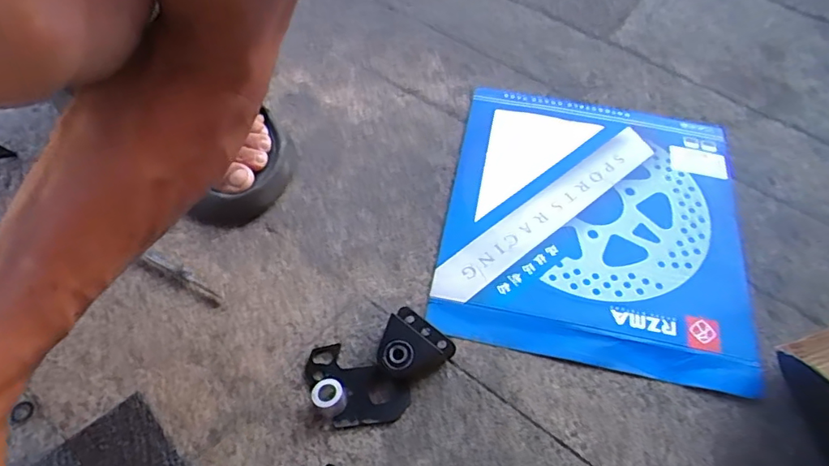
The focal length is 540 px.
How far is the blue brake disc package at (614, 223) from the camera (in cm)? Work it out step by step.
Edge pixels: (430, 288), (760, 353)
Real span ~ 28.6 cm
Apparent span = sqrt((760 - 430)**2 + (353 - 288)**2) = 336 px
Distance from the camera = focal length * real span / apparent span = 540 * 28.6 / 336 = 46.0 cm
